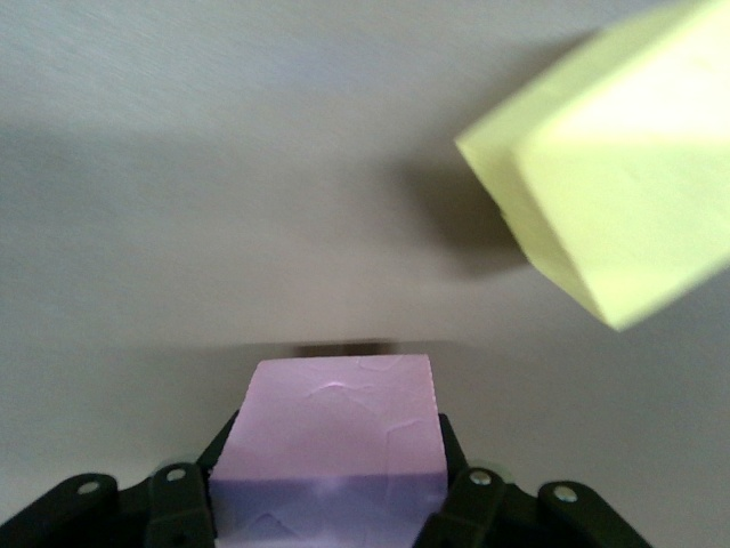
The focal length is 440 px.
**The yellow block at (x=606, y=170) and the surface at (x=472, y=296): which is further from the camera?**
the surface at (x=472, y=296)

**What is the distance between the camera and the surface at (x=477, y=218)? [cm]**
roughly 16.9 centimetres

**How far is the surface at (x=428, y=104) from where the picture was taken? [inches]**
roughly 6.1 inches

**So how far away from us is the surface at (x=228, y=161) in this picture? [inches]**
roughly 6.2 inches

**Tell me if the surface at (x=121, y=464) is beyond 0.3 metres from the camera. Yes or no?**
no

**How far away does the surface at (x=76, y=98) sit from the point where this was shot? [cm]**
roughly 15.0 centimetres

